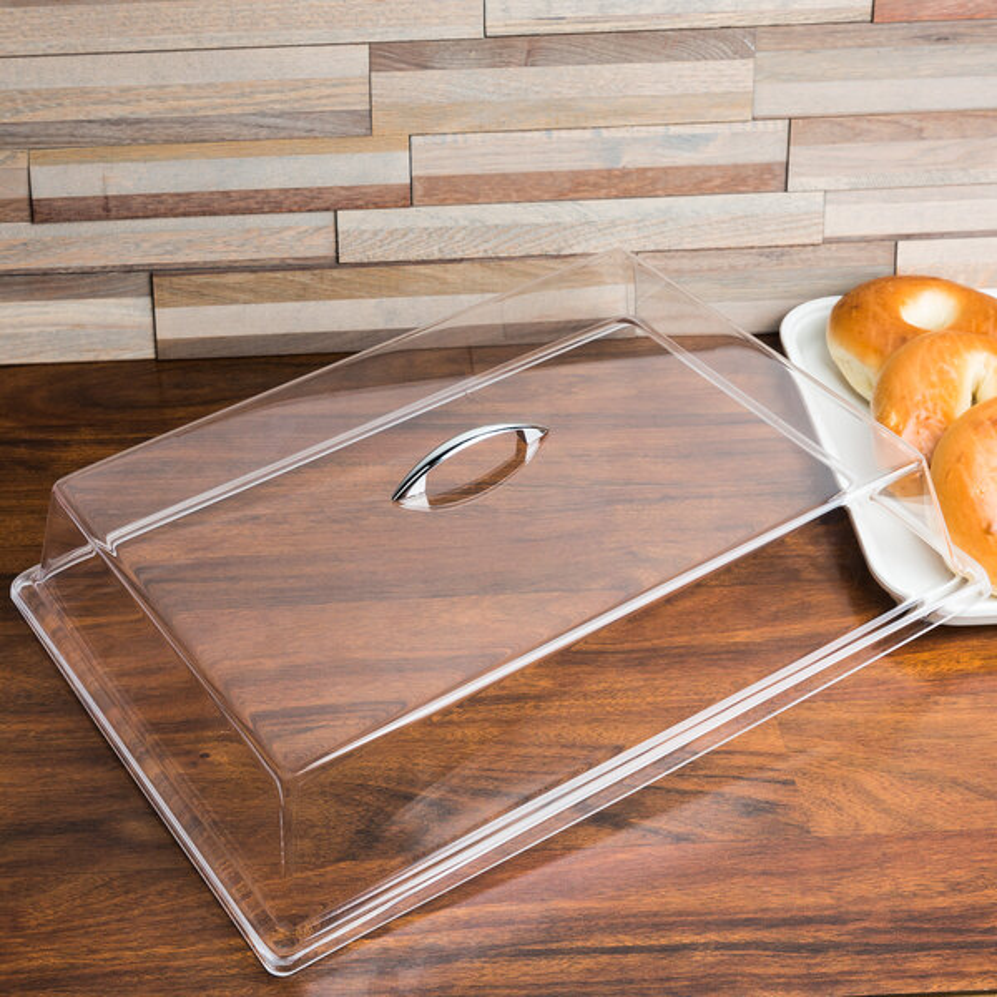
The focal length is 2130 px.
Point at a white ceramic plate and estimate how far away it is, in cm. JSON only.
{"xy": [869, 520], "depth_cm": 119.3}
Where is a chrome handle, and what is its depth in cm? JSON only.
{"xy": [454, 447], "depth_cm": 120.2}
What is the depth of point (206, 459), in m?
1.21
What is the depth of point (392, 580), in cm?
111.6
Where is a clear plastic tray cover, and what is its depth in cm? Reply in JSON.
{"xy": [467, 592], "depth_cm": 110.9}
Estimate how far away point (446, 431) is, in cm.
122.2
